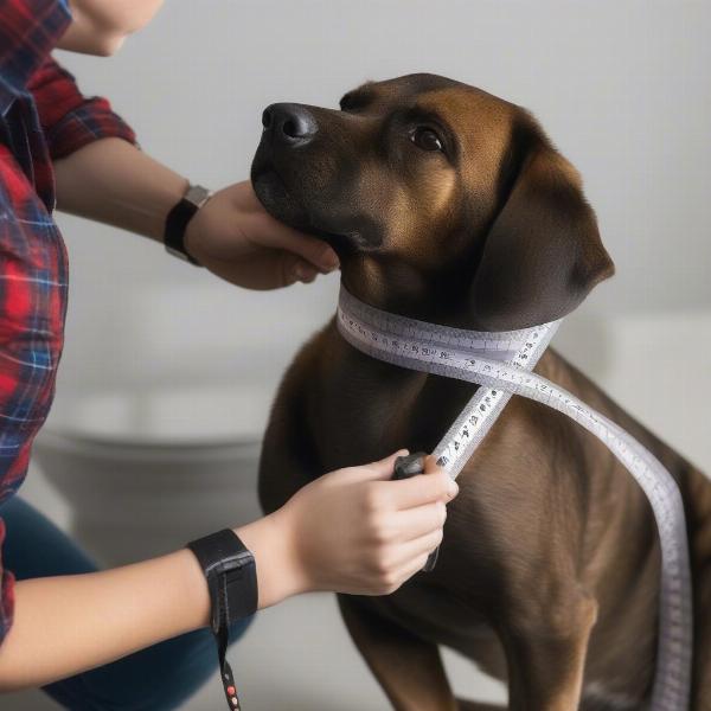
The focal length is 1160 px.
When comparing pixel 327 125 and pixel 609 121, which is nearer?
pixel 327 125

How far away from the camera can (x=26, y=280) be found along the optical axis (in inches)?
37.9

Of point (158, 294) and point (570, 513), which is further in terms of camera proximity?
point (158, 294)

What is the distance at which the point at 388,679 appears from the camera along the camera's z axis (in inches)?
55.6

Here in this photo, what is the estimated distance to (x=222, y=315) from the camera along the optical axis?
198cm

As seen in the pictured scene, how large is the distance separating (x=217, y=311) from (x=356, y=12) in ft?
1.77

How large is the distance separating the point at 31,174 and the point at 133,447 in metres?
0.98

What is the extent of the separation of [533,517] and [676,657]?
37 cm

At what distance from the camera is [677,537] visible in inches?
52.9

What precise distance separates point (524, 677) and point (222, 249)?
59cm

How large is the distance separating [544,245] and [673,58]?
1.02m

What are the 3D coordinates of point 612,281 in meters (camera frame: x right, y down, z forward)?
(0.46, -0.13, 2.06)

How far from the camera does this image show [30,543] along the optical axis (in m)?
1.43

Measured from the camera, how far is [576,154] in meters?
1.97

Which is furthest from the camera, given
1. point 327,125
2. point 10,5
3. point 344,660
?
point 344,660

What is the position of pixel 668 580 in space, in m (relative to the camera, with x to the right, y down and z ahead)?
(0.37, 0.27, 1.38)

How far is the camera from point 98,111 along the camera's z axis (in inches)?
56.6

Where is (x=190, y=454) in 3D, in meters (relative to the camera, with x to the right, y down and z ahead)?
(-0.29, 0.17, 2.03)

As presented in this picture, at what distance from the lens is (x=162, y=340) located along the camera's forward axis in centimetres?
199

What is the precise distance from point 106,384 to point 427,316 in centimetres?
99

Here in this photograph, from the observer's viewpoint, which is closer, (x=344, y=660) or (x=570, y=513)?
(x=570, y=513)

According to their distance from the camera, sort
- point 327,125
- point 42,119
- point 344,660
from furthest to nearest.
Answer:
point 344,660, point 42,119, point 327,125

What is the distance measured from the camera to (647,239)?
6.70 ft
